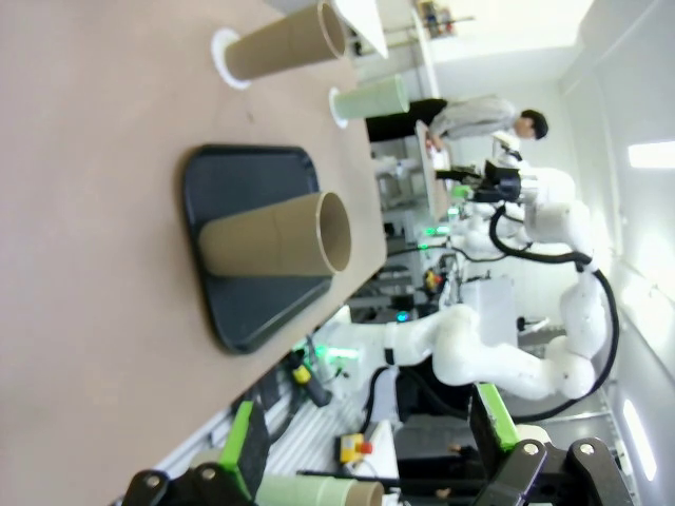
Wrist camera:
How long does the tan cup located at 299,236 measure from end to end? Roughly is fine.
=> In real life, the tan cup located at 299,236 is about 7 inches long.
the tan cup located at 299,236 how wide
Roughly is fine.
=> The tan cup located at 299,236 has a width of 3 inches.
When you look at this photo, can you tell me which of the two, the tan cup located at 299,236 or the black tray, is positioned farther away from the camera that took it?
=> Of the tan cup located at 299,236 and the black tray, the camera is farther from the black tray.
